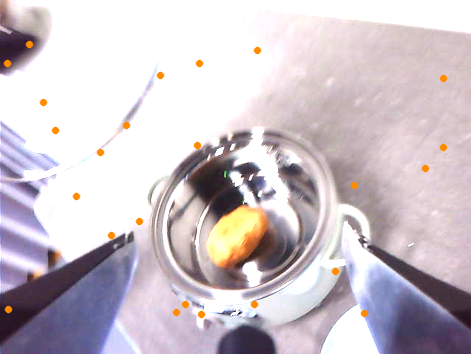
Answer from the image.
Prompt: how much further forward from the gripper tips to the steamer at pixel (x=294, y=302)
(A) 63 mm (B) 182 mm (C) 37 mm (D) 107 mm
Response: B

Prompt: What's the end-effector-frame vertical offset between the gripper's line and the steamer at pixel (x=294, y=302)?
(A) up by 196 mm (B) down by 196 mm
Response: B

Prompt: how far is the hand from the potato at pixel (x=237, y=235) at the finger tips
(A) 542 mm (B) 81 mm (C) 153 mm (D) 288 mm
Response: D

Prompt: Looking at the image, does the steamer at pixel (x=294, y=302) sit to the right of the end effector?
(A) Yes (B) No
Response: A

